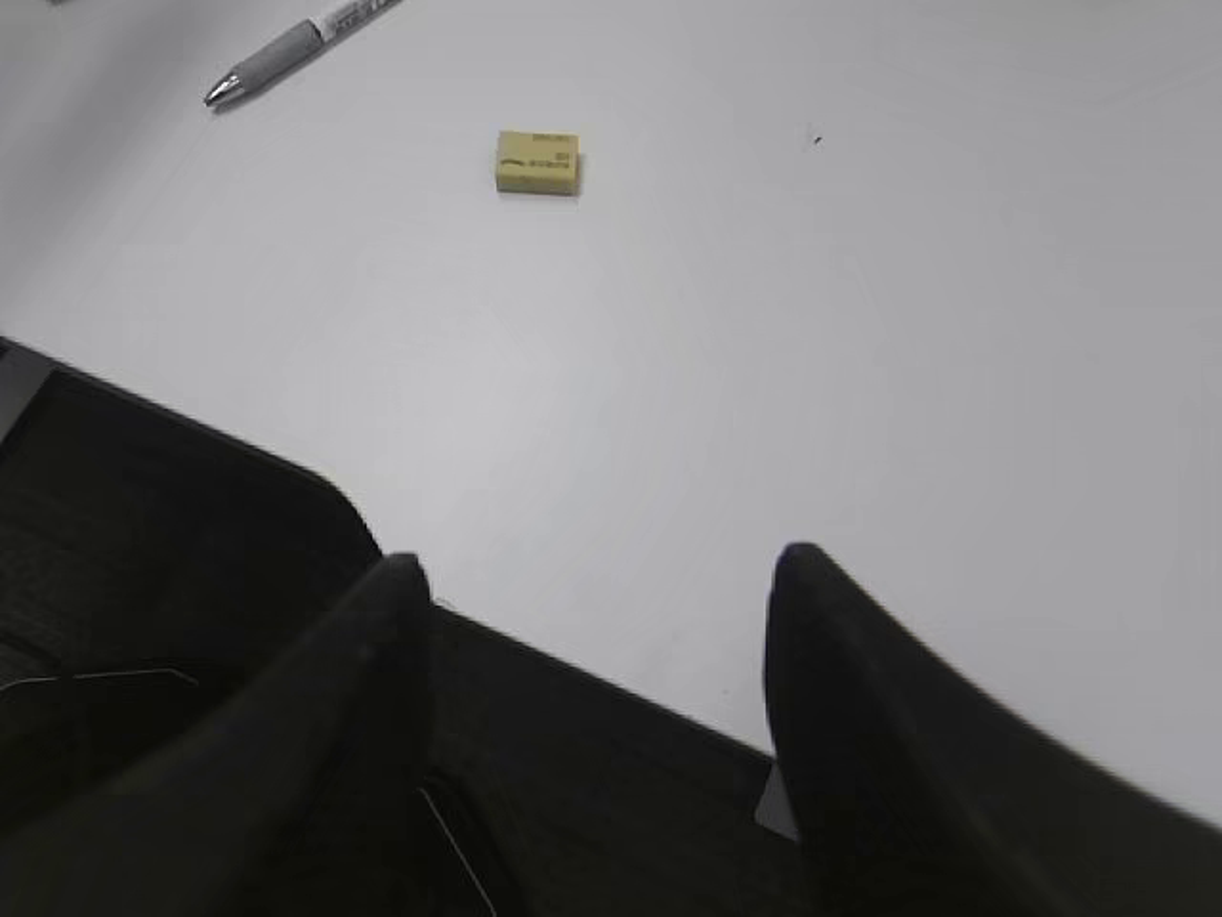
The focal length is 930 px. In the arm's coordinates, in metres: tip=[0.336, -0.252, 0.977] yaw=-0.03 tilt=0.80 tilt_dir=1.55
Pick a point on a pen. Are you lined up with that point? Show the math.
Pen: pixel (316, 33)
Where the gripper would land if it went straight down: (599, 773)
Error right in the image ≈ -0.115 m
Error up in the image ≈ 0.276 m
Image right, in the arm's axes = (cos(yaw), sin(yaw)) = (cos(-0.03), sin(-0.03)) = (1.000, -0.030)
Image up, in the arm's axes = (-sin(yaw), cos(yaw)) = (0.030, 1.000)
Move = error right * image right + error up * image up = -0.115 * (1.000, -0.030) + 0.276 * (0.030, 1.000) = (-0.107, 0.279) m
New position = tip + move = (0.336, -0.252) + (-0.107, 0.279) = (0.229, 0.027) m
Distance to move = sqrt((-0.107)^2 + 0.279^2) = 0.299 m
Lined up (within 0.02 m)? 0.299 >= 0.02, so no
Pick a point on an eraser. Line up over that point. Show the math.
Eraser: pixel (537, 163)
Where the gripper would land if it went straight down: (599, 773)
Error right in the image ≈ -0.022 m
Error up in the image ≈ 0.207 m
Image right, in the arm's axes = (cos(yaw), sin(yaw)) = (cos(-0.03), sin(-0.03)) = (1.000, -0.030)
Image up, in the arm's axes = (-sin(yaw), cos(yaw)) = (0.030, 1.000)
Move = error right * image right + error up * image up = -0.022 * (1.000, -0.030) + 0.207 * (0.030, 1.000) = (-0.016, 0.208) m
New position = tip + move = (0.336, -0.252) + (-0.016, 0.208) = (0.320, -0.044) m
Distance to move = sqrt((-0.016)^2 + 0.208^2) = 0.209 m
Lined up to begin with (within 0.02 m)? 0.209 >= 0.02, so no
